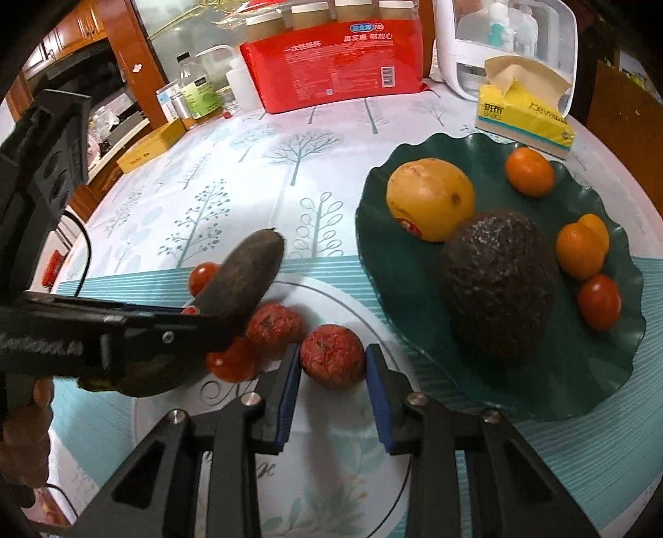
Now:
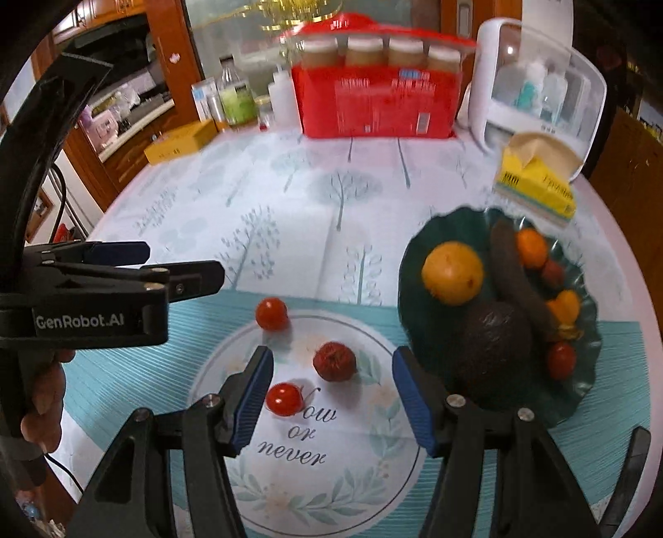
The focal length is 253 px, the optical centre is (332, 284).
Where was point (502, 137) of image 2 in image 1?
[479, 81]
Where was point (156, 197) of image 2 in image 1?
[125, 199]
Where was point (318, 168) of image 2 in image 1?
[277, 135]
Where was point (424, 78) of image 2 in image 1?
[378, 29]
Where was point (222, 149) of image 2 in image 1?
[187, 142]
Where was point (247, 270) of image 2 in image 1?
[193, 245]
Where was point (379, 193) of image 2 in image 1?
[341, 143]
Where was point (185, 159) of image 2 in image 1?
[154, 160]
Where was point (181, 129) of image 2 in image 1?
[151, 133]
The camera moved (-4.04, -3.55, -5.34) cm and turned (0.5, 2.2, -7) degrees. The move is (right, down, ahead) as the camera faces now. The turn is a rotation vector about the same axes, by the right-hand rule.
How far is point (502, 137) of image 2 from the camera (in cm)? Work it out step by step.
In image 1: (479, 81)
Lens distortion: too large to triangulate
Estimated depth ≈ 32.1 cm
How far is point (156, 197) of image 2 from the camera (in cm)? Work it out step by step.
In image 1: (125, 199)
Lens distortion: too large to triangulate
Estimated depth ≈ 37.2 cm
